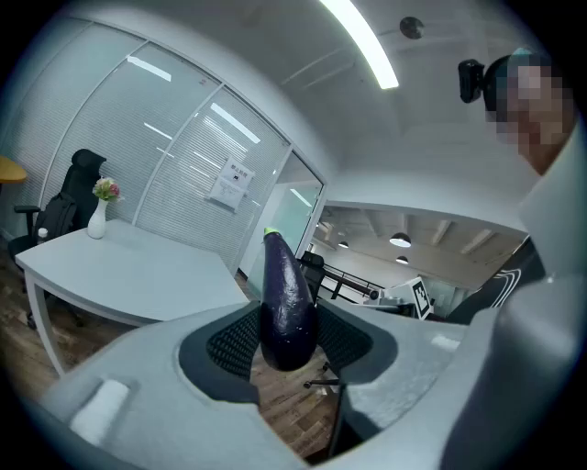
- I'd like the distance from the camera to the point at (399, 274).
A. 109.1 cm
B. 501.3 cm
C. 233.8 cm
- B. 501.3 cm
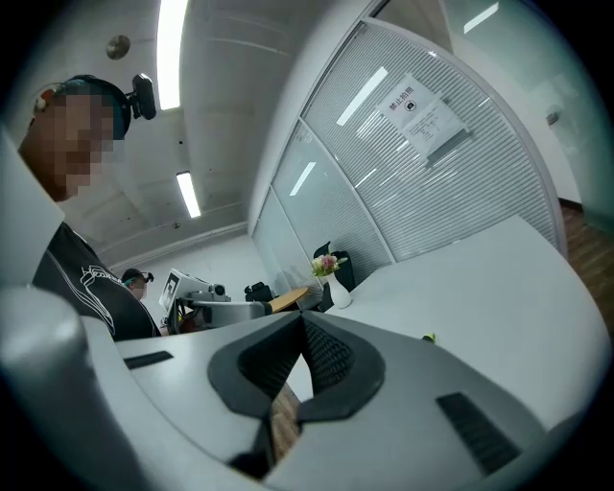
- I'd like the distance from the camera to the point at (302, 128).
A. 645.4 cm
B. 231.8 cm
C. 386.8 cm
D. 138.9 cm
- D. 138.9 cm
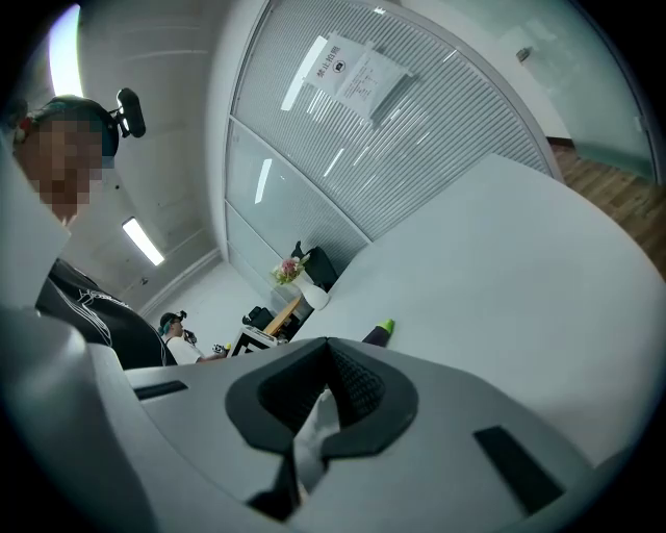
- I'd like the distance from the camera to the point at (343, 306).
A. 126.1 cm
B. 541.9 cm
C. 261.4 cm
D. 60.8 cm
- D. 60.8 cm
